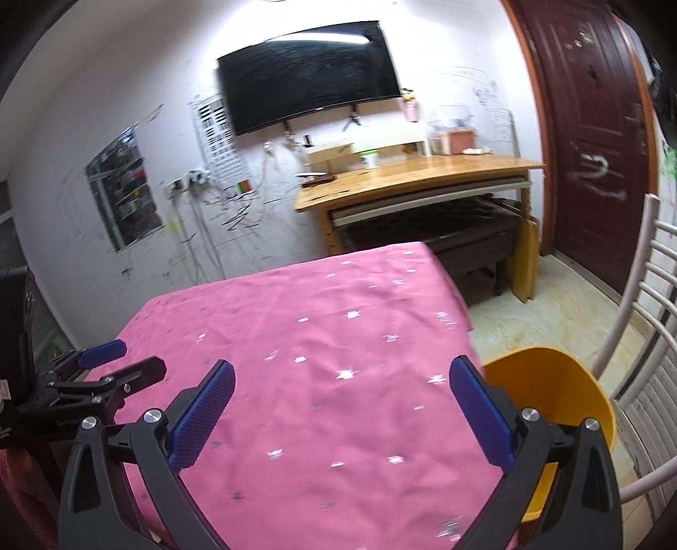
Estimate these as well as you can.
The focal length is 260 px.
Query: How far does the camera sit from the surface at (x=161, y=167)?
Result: Roughly 1.24 m from the viewpoint.
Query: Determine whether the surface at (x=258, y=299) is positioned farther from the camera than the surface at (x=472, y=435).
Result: yes
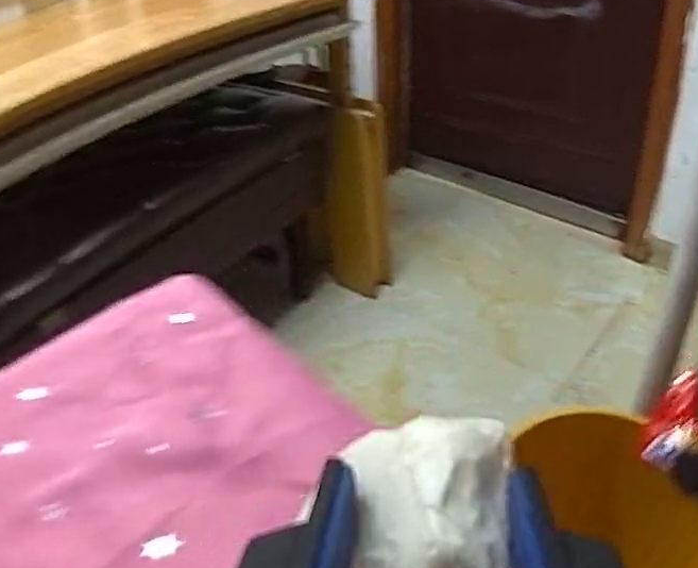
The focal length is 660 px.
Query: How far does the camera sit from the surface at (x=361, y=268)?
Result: Roughly 1.56 m from the viewpoint.
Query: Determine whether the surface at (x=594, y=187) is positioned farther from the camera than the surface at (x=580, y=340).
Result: yes
